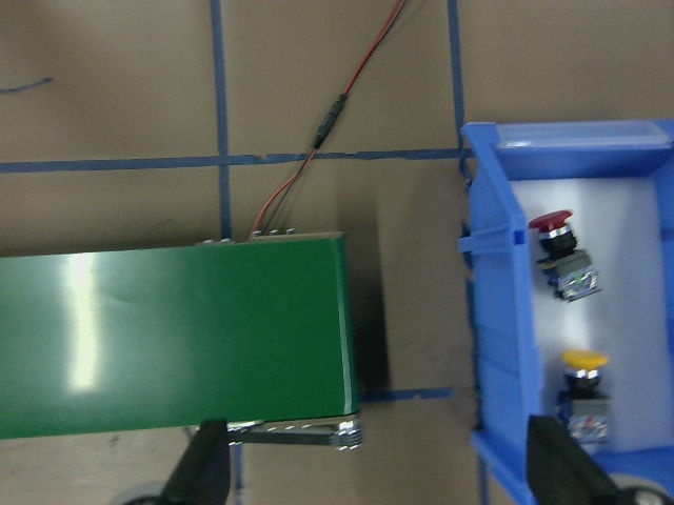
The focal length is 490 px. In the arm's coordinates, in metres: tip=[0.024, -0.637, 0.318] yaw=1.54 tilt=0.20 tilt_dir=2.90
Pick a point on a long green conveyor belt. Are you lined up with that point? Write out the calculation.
Long green conveyor belt: at (169, 338)
Where the gripper would land: (342, 348)
Gap right in the picture ≈ -0.142 m
Gap up in the picture ≈ 0.013 m
Picture right, in the arm's axes = (cos(yaw), sin(yaw)) = (cos(1.54), sin(1.54)) = (0.031, 1.000)
Picture up, in the arm's axes = (-sin(yaw), cos(yaw)) = (-1.000, 0.031)
Move = gap right × picture right + gap up × picture up = -0.142 × (0.031, 1.000) + 0.013 × (-1.000, 0.031) = (-0.017, -0.142) m
Target = tip + move = (0.024, -0.637) + (-0.017, -0.142) = (0.007, -0.779) m
Length of the move = √((-0.017)² + (-0.142)²) = 0.143 m
Lined up (within 0.02 m)? 0.143 ≥ 0.02, so no
